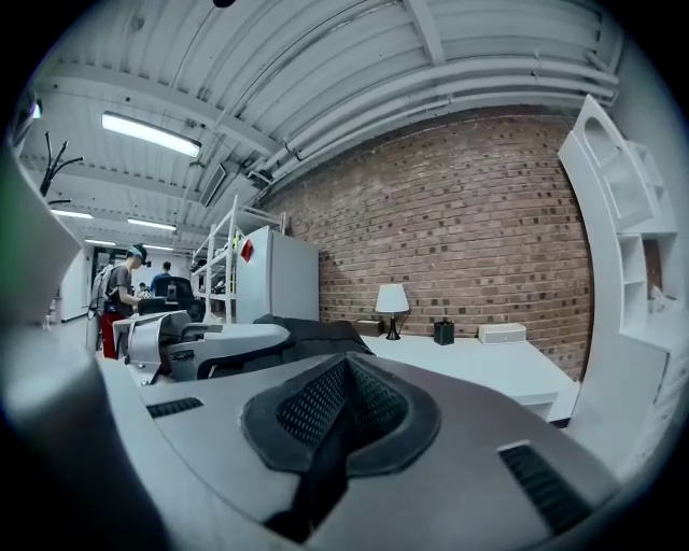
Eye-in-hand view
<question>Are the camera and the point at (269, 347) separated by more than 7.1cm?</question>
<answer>Yes</answer>
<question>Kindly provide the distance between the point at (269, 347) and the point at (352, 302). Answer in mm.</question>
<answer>It's about 1231mm.</answer>
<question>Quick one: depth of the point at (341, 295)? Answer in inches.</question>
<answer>Its depth is about 55.5in.</answer>
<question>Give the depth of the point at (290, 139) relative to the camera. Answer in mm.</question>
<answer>1389mm.</answer>
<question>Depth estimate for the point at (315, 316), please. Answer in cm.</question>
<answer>141.7cm from the camera.</answer>
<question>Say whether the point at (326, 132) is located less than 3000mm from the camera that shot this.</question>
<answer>Yes</answer>
